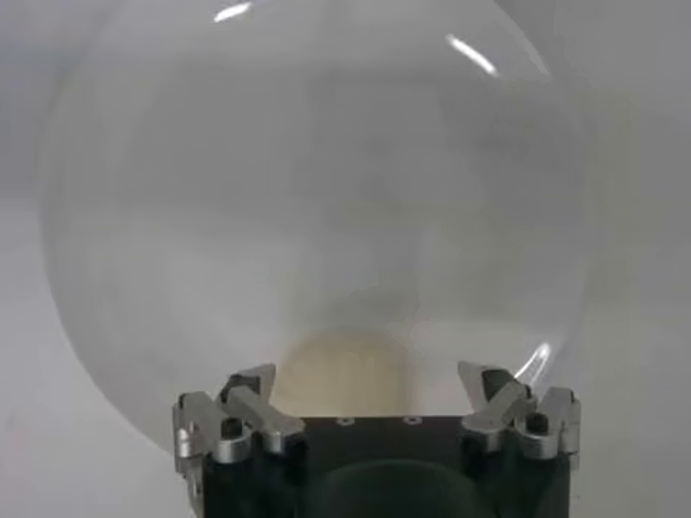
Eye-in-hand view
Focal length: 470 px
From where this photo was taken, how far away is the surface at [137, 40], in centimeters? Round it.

Depth: 25 cm.

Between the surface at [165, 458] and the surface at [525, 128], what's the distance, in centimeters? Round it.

Straight line: 30 cm.

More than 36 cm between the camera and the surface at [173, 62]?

No.

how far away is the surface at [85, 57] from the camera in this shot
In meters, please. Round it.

0.27 m.

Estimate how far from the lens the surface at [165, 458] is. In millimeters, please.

Roughly 283 mm.

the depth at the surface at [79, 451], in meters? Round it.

Estimated at 0.28 m.

